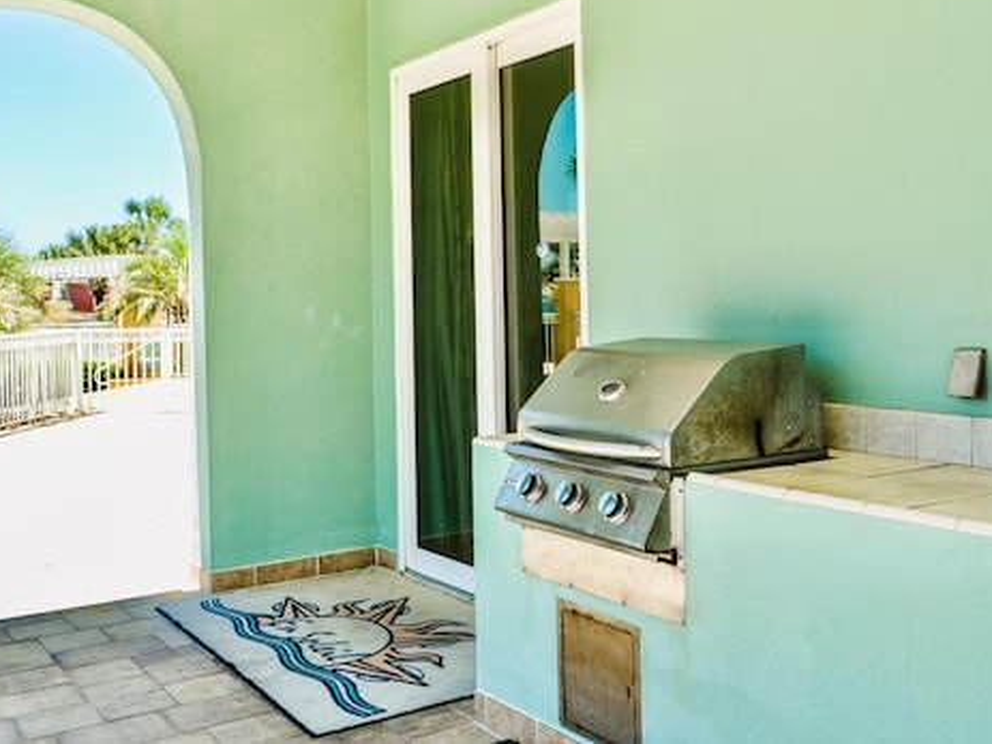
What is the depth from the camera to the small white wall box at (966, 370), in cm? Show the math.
Edge pixels: (966, 347), (966, 399)
Real span across the line of sight ≈ 12.1 cm
Span in pixels = 399 - 347 = 52 px
Focal length ≈ 1050 px
Distance from the camera = focal length * real span / span in pixels = 1050 * 12.1 / 52 = 244.3 cm
